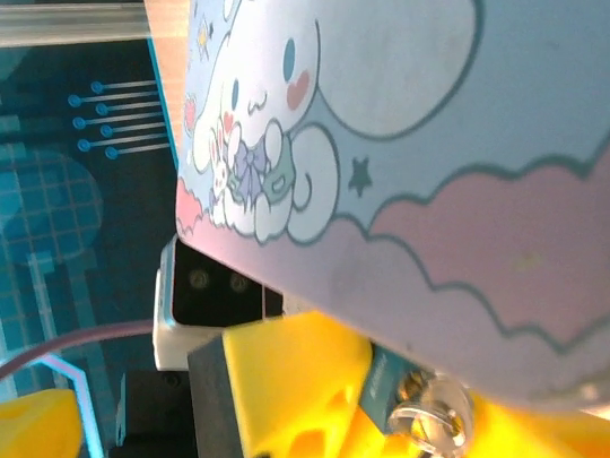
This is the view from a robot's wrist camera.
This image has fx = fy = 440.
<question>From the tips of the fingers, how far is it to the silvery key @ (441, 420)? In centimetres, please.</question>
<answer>3.5 centimetres</answer>
